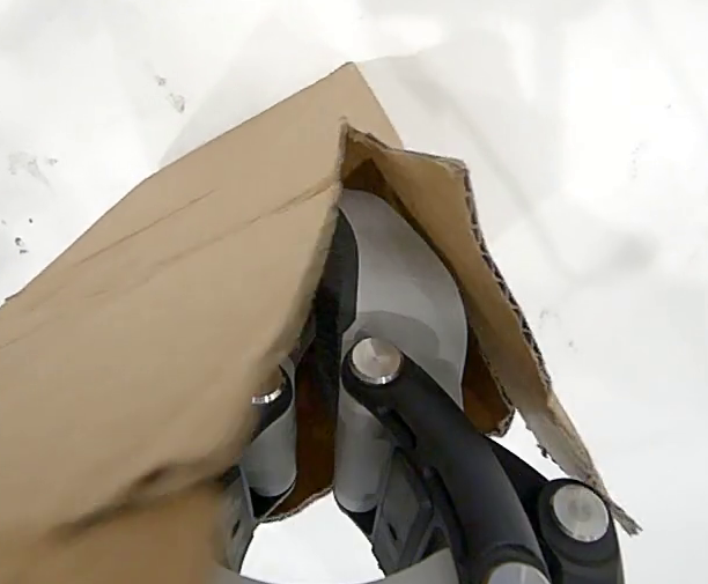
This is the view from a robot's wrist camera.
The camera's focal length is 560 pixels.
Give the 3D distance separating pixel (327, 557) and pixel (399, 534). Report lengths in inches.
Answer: Close to 8.9 inches.
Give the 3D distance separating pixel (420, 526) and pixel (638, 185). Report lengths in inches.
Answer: Close to 5.6 inches.
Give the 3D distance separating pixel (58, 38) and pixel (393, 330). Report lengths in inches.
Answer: Close to 6.0 inches.
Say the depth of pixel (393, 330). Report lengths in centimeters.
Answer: Depth: 9.6 centimeters.
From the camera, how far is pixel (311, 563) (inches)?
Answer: About 11.5 inches from the camera.
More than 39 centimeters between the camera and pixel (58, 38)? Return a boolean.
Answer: False
